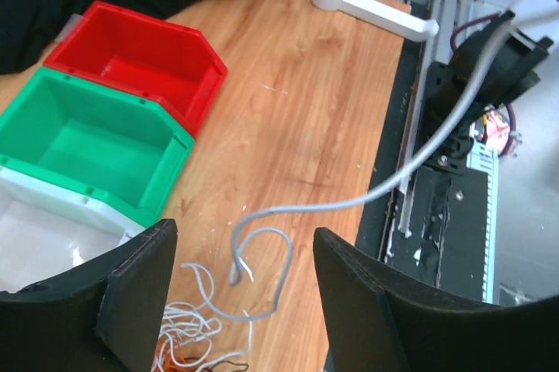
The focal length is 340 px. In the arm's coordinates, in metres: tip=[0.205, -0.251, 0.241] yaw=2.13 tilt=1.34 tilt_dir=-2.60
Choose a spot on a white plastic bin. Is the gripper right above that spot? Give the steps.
White plastic bin: pixel (5, 229)
Spot straight below the gripper: (232, 304)
Gap right in the picture ≈ -0.251 m
Gap up in the picture ≈ 0.068 m
Picture right, in the arm's axes = (cos(yaw), sin(yaw)) = (cos(2.13), sin(2.13)) = (-0.531, 0.848)
Picture up, in the arm's axes = (-sin(yaw), cos(yaw)) = (-0.848, -0.531)
Move = gap right × picture right + gap up × picture up = -0.251 × (-0.531, 0.848) + 0.068 × (-0.848, -0.531) = (0.076, -0.249) m
New position = tip + move = (0.205, -0.251) + (0.076, -0.249) = (0.281, -0.500) m
Distance to move = √(0.076² + (-0.249)²) = 0.260 m
Lined up (within 0.02 m)? 0.260 ≥ 0.02, so no
